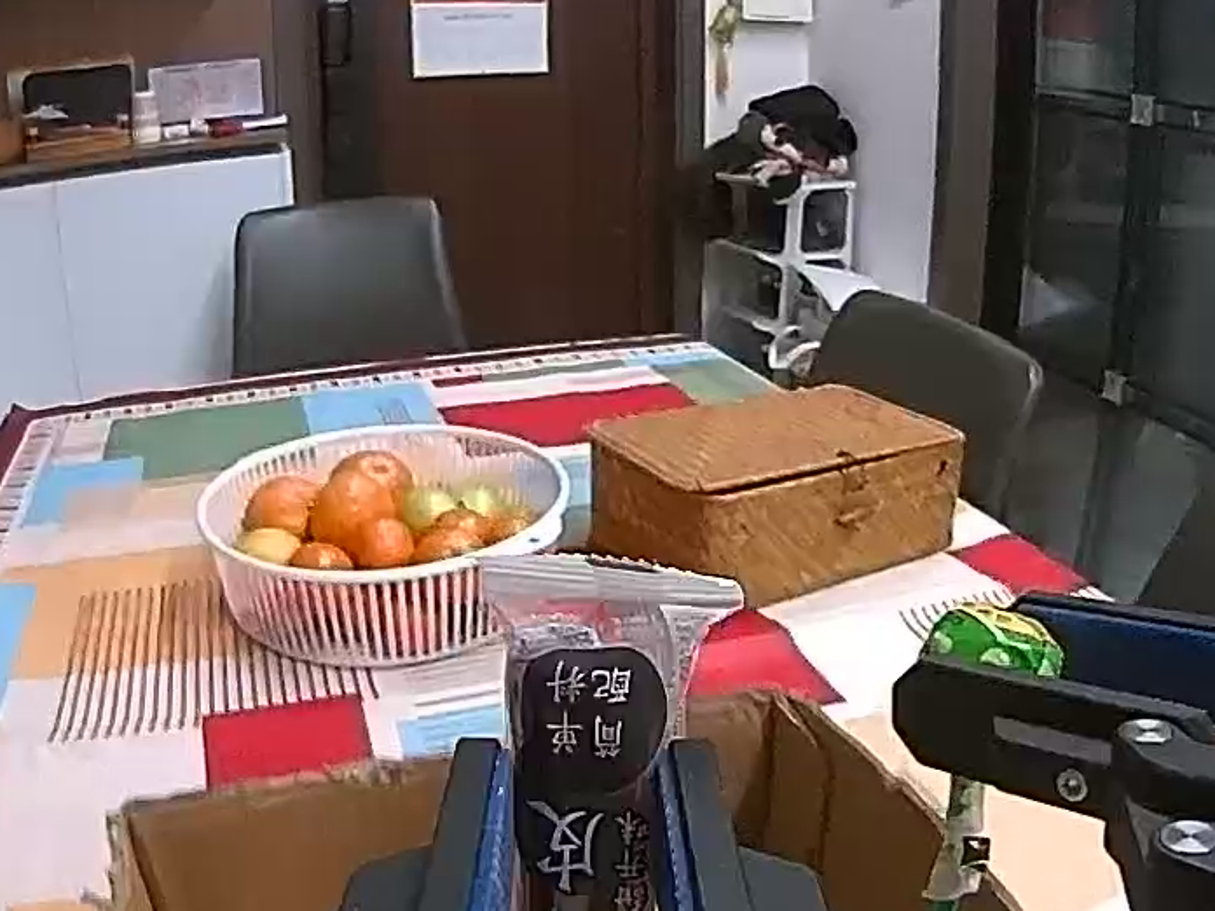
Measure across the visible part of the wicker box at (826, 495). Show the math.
Physical size ≈ 27.6 cm
Endpoints: (594, 502), (957, 492)
Size in pixels = √((957 − 594)² + (502 − 492)²) = 363 px
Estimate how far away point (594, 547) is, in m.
0.814
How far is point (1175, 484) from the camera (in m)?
1.688
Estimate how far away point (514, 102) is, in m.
2.479
